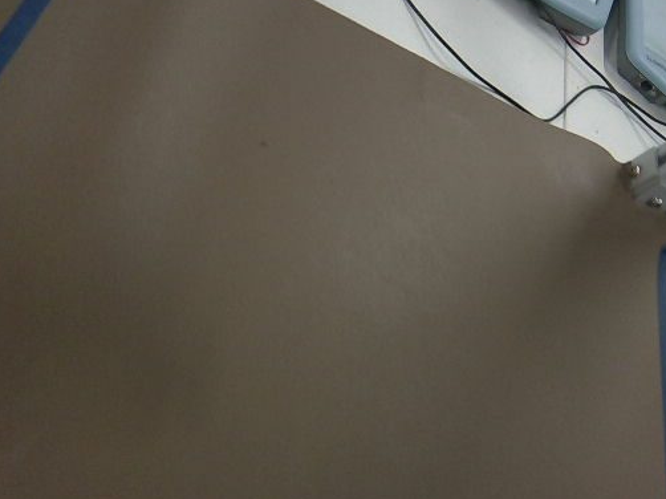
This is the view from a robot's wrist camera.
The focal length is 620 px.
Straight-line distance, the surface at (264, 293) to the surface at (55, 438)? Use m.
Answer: I get 0.100 m.
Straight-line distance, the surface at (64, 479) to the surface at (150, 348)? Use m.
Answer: I get 0.055 m.
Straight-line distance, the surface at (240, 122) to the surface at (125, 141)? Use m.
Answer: I get 0.058 m.
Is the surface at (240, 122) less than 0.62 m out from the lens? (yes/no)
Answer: yes
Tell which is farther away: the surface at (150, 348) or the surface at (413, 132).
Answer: The surface at (413, 132).
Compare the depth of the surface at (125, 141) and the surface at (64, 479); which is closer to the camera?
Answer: the surface at (64, 479)
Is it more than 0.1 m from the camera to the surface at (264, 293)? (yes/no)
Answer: yes
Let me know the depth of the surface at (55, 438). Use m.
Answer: The depth is 0.219 m.
